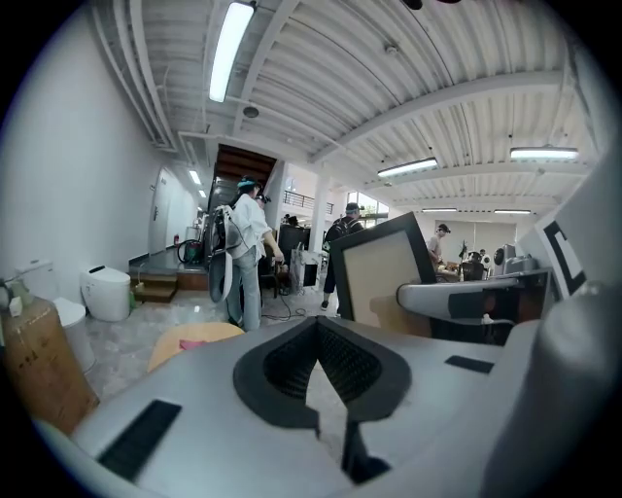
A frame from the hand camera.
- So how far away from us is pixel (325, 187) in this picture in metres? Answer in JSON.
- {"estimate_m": 3.22}
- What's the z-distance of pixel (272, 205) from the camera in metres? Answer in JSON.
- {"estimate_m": 3.15}
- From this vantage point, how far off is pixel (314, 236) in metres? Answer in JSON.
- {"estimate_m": 3.20}
